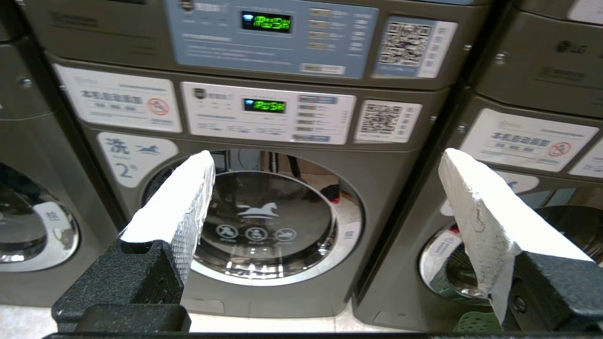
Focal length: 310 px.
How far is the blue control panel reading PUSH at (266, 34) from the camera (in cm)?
43.6
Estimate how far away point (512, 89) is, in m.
0.481
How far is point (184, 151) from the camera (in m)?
0.581
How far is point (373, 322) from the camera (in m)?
1.158
